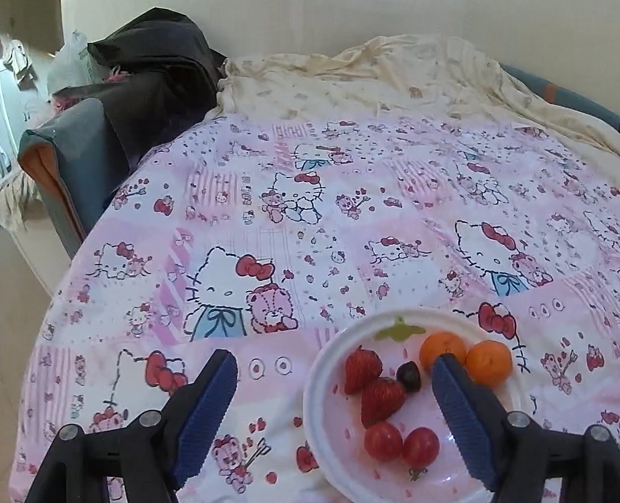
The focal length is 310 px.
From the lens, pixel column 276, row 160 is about 0.56 m away.
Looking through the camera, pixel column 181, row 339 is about 0.26 m away.
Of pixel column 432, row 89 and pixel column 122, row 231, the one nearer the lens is pixel column 122, row 231.
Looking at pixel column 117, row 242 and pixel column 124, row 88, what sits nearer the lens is pixel column 117, row 242.
